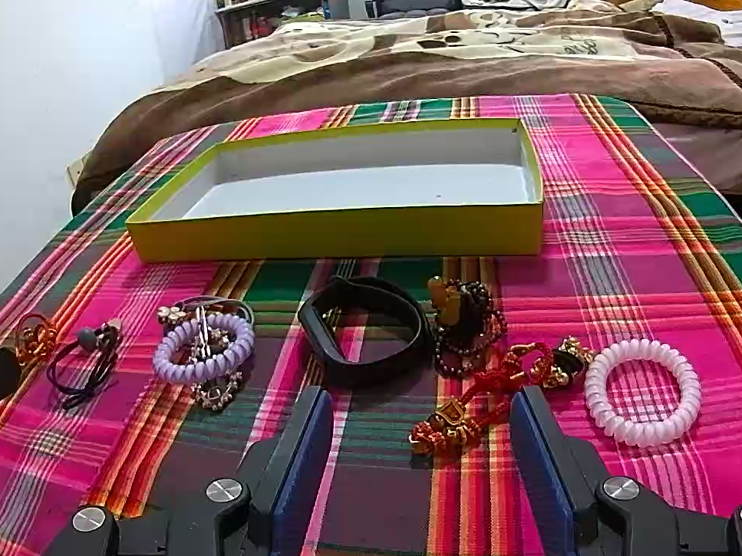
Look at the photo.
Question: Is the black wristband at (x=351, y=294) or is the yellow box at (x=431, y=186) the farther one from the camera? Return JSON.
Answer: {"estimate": "yellow box"}

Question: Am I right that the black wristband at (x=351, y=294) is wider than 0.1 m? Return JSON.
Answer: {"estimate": false}

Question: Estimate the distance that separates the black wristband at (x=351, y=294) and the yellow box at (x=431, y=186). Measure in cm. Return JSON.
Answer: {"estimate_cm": 13.7}

